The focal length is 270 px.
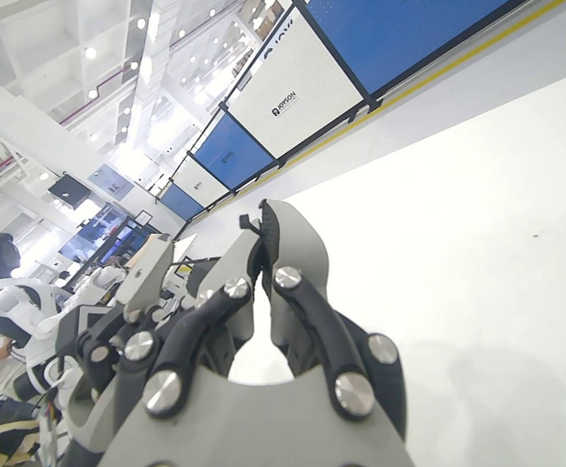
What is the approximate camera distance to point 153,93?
5490mm

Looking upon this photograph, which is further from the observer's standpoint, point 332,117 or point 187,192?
point 187,192

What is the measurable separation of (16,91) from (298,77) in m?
5.57

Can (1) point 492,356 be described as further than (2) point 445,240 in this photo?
No

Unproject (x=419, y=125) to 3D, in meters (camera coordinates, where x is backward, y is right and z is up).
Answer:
(-1.611, 0.874, 0.695)

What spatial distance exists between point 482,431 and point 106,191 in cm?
607.3

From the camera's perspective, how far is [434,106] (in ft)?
5.28

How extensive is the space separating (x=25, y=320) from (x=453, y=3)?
9.983 feet

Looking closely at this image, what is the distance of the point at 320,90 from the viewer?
235.8 centimetres

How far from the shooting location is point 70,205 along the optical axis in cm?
469.8

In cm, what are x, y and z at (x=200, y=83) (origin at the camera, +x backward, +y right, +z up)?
(-566.0, -192.9, 361.0)

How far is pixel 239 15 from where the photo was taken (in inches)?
222.26

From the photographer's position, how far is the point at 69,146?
449.1 centimetres

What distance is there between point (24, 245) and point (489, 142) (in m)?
6.85

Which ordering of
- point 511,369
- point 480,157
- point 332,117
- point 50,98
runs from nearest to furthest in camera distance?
point 511,369
point 480,157
point 332,117
point 50,98

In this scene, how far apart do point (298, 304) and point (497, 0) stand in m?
2.42

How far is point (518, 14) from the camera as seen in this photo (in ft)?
5.01

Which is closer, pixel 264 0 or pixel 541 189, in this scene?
pixel 541 189

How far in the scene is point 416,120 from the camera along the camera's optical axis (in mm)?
1654

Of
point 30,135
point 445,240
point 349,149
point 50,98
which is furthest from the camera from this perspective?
point 50,98

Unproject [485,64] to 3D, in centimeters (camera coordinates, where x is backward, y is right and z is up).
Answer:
(-149.1, 119.2, 100.0)

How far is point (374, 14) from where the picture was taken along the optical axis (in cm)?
177.3

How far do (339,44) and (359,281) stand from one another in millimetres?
2361
